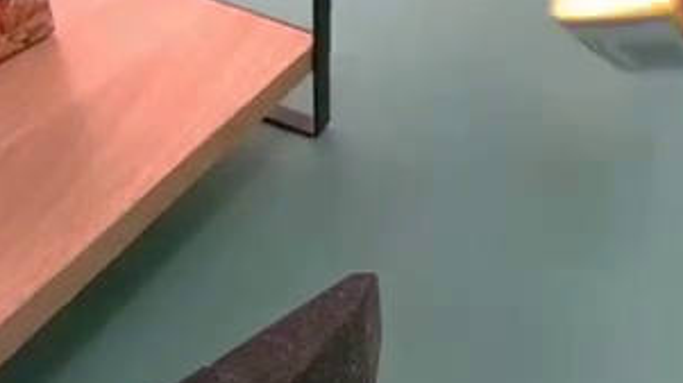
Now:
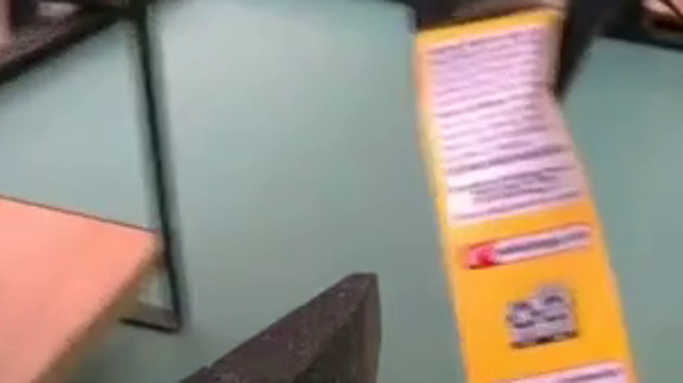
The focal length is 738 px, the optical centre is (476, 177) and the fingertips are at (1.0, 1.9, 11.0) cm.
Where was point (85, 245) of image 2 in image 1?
[240, 36]
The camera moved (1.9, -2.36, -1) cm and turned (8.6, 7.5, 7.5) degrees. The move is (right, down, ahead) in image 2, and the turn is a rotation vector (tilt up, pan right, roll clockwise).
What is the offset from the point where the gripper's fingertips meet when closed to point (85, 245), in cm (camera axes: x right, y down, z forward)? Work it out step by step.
Same point in image 1: (240, 36)
Lens distortion: small
Without the rotation = (240, 36) rotated by (-8.6, -7.5, -7.5) degrees = (123, 183)
Shift in y = 183 - 245 = -62 px
Pixels from centre = 183 - 177 = 6 px
Depth = (focal length * move down - pixels from centre * move ahead) / shift = (738 * (-2.36) - 6 * (-1)) / (-62) = (-1741.68 - (-6)) / (-62) = -1735.68 / (-62) = 28.0 cm
Right of the camera = (x - centre x) * depth / focal length = (85 - 476) * 28.0 / 738 = -14.8 cm
Down from the camera = (y - centre y) * depth / focal length = (245 - 177) * 28.0 / 738 = 2.6 cm
From the fingertips = (right, down, depth) - fingertips = (-14.8, 2.6, 28.0) - (1.0, 1.9, 11.0) = (-15.8, 0.7, 17.0) cm
If I closed now, would that point be between the fingertips? no
